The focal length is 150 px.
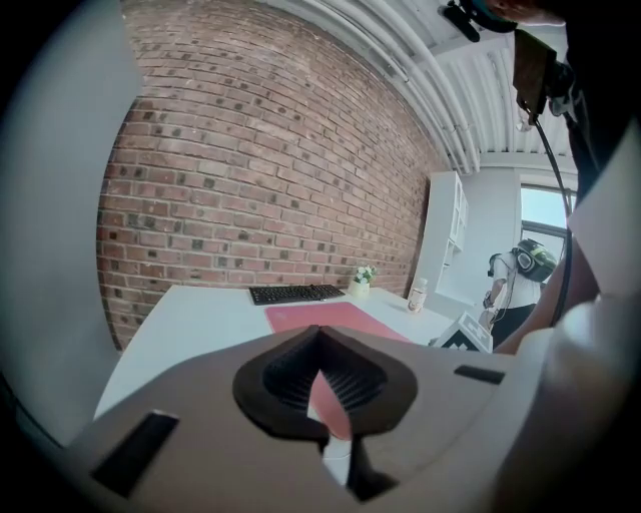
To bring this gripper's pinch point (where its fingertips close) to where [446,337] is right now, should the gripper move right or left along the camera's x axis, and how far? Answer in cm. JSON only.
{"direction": "right", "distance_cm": 15.2}

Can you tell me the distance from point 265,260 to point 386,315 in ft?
1.936

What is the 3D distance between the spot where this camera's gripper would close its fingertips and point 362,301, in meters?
0.698

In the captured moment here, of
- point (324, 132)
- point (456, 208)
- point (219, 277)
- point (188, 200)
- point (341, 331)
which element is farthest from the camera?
point (456, 208)

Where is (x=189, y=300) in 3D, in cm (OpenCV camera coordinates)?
(-42.7, 15.3, 40.4)

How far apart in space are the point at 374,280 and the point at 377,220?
0.440 meters

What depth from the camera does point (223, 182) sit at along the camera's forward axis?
19.31 inches

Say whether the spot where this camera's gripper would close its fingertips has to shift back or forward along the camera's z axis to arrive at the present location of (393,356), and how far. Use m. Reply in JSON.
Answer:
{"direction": "back", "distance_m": 0.047}

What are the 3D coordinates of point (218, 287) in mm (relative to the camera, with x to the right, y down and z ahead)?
(-410, 136, 554)

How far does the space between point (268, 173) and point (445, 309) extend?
5.398 ft

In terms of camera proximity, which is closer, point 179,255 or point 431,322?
point 179,255

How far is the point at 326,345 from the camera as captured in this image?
96 mm

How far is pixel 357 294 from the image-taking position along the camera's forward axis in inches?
31.49

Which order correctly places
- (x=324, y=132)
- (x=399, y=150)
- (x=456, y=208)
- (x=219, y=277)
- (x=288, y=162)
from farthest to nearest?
(x=456, y=208)
(x=399, y=150)
(x=324, y=132)
(x=288, y=162)
(x=219, y=277)

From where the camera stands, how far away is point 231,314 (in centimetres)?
41.2

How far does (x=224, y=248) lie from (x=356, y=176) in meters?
0.779

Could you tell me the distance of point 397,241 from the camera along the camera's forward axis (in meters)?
1.176

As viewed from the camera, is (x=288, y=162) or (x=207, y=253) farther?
(x=288, y=162)

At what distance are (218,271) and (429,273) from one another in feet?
5.311

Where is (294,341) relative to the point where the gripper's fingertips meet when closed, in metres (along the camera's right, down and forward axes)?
(-0.022, 0.001, -0.024)

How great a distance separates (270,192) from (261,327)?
51.0 cm

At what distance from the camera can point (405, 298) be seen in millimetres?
1510

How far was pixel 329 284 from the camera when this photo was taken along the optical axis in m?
0.866

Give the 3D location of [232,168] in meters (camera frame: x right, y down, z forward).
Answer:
(-0.329, -0.331, 0.494)

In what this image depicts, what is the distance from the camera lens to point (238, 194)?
20.90 inches

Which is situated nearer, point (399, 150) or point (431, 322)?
point (431, 322)

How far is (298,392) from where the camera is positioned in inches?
3.13
